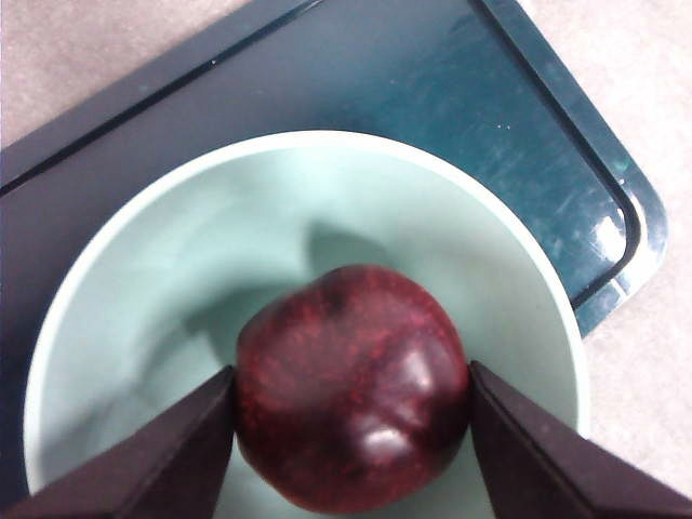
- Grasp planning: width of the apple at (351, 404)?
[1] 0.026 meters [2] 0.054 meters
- [2]
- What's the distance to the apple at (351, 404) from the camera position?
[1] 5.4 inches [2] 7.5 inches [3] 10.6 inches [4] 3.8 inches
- [4]
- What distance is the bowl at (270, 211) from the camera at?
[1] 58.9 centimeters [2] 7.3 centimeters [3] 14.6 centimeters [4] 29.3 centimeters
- [3]
